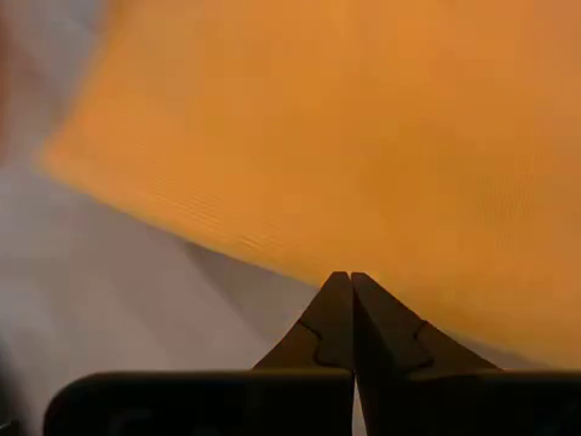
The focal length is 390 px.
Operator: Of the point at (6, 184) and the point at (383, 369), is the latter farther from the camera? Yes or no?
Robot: No.
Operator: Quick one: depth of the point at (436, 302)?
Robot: Depth: 5.2in.
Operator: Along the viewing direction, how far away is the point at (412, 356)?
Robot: About 2.4in.
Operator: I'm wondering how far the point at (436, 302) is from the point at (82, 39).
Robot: It comes to 10.8in.
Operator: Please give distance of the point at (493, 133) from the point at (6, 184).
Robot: It comes to 12.5in.
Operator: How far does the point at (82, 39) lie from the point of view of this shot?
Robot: It's roughly 10.6in from the lens.
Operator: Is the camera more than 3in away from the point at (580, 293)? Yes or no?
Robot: Yes.
